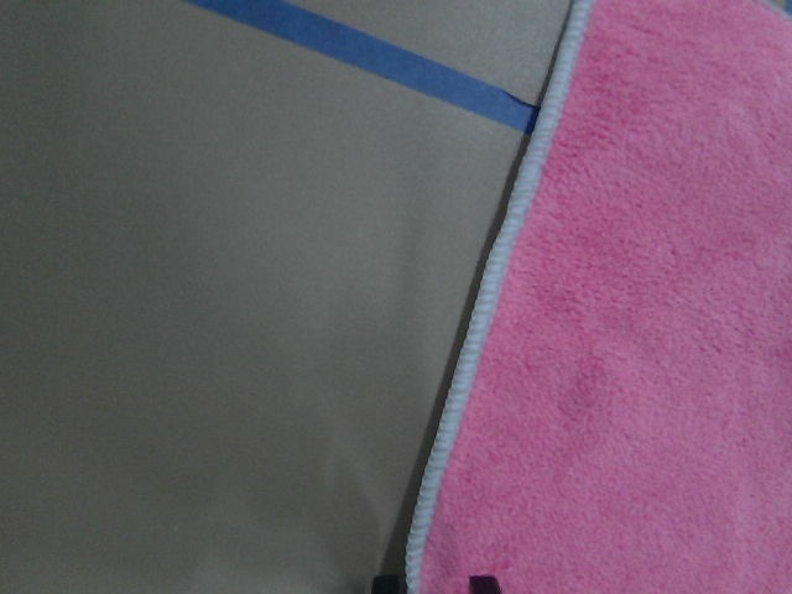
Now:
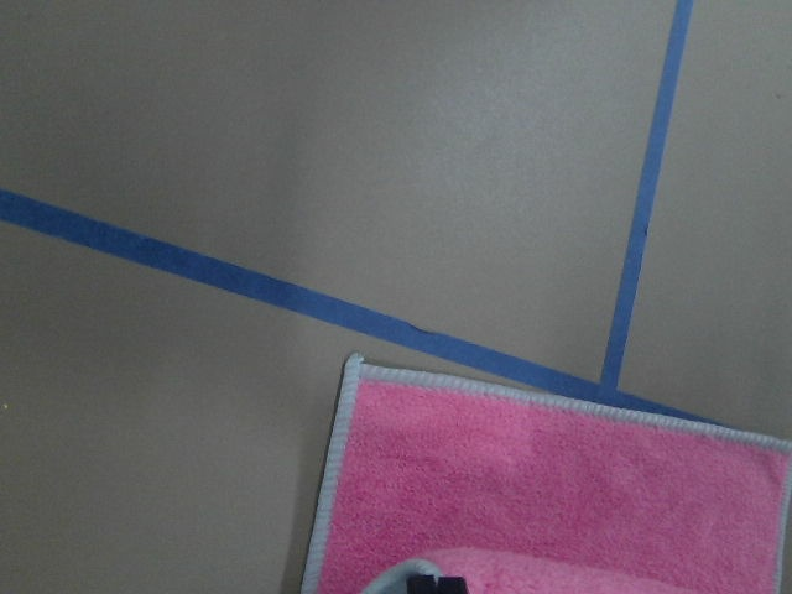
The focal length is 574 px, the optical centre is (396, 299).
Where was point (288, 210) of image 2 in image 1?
out of view
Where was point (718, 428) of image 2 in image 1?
out of view
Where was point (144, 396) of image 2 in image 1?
[155, 173]
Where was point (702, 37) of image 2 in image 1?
out of view
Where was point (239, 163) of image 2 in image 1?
out of view
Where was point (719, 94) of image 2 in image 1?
out of view
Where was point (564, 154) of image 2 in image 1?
out of view
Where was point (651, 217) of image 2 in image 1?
out of view
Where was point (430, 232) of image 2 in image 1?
out of view
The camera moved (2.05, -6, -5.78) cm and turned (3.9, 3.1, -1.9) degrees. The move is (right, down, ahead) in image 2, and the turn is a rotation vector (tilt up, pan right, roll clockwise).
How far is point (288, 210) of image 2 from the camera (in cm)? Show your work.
In image 1: out of view, so can't triangulate
Estimated depth ≈ 22.6 cm
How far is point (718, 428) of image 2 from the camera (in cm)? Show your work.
In image 1: out of view, so can't triangulate
Estimated depth ≈ 28.6 cm
